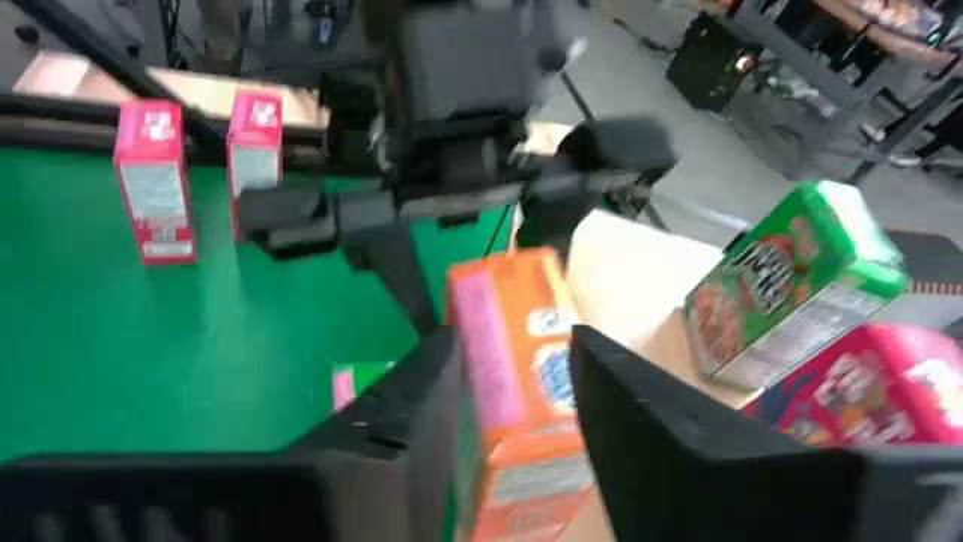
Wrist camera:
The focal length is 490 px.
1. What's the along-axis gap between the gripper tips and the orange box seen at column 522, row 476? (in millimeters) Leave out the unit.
14
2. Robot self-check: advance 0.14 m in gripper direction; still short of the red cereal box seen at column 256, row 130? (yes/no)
Yes.
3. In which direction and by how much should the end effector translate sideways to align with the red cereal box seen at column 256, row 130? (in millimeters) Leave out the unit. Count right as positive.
-195
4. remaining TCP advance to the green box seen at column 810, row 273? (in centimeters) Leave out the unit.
15.2
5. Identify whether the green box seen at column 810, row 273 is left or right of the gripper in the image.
right
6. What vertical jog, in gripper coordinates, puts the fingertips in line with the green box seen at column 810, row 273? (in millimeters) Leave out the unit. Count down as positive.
40
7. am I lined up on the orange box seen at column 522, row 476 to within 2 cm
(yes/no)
No.
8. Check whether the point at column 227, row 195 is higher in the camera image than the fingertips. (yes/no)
Yes.
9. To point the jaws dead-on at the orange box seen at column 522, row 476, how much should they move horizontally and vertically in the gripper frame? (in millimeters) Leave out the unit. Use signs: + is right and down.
2, 49
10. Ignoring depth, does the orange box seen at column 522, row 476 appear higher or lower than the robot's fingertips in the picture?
Lower.
